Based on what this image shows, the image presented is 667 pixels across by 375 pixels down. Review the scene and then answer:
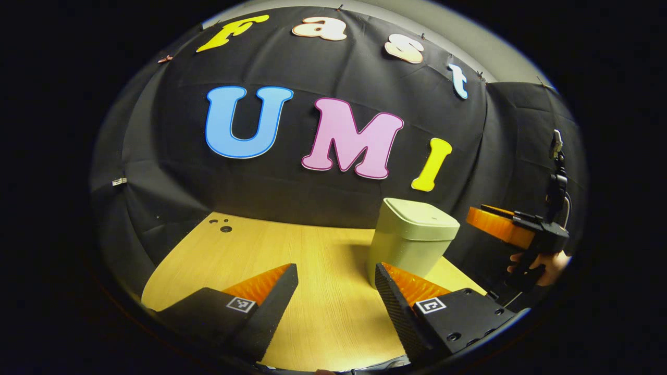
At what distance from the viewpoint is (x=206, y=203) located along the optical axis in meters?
0.614

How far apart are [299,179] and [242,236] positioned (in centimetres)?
35.6

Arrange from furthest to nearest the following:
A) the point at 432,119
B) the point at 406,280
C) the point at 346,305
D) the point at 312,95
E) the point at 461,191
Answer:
the point at 461,191, the point at 432,119, the point at 312,95, the point at 346,305, the point at 406,280

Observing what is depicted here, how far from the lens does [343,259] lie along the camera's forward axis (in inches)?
22.58

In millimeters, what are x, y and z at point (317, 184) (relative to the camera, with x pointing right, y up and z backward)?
(-66, 35, -641)

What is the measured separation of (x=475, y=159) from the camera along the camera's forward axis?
74.9 centimetres

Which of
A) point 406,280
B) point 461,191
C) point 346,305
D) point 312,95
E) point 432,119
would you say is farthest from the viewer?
point 461,191

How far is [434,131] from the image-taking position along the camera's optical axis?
61.1cm

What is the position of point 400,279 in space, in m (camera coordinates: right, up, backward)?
(0.053, -0.080, -0.109)

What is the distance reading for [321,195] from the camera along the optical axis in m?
0.675

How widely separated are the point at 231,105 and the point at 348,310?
798mm

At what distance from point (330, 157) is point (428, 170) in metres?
0.454

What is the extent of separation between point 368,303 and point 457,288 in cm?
38.0

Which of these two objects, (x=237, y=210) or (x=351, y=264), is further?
(x=237, y=210)

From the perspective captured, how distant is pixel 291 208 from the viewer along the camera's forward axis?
700 millimetres

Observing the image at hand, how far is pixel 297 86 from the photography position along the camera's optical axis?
447 mm

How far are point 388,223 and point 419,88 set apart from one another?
663 mm

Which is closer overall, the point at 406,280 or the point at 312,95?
the point at 406,280

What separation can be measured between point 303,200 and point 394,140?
0.462m

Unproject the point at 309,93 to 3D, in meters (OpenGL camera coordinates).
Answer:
(-0.084, 0.377, -0.466)

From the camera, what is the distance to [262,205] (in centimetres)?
67.3

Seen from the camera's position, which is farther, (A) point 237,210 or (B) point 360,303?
(A) point 237,210

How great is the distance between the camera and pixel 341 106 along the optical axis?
1.662 ft
